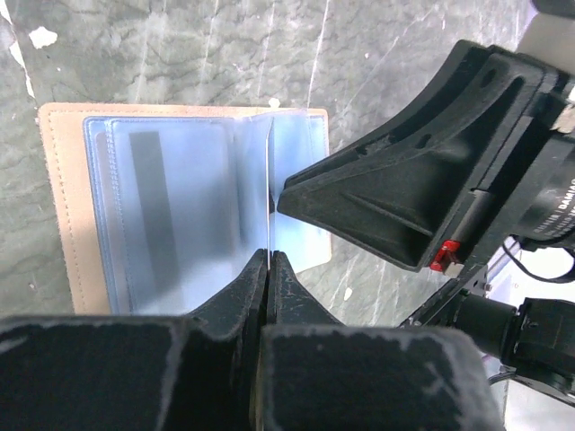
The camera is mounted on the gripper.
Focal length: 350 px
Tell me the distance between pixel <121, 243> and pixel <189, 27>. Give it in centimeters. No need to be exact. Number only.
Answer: 10
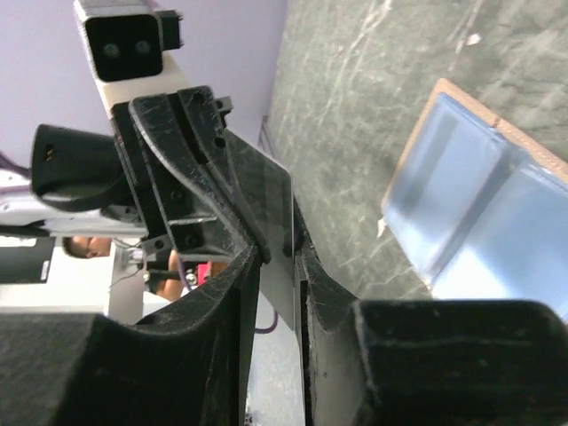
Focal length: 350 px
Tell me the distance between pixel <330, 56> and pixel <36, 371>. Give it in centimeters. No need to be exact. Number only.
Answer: 43
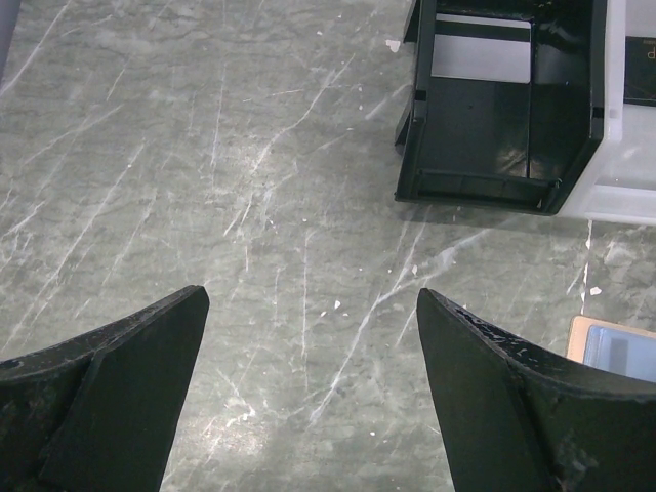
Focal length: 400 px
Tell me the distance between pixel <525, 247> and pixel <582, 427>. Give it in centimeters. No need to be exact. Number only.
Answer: 28
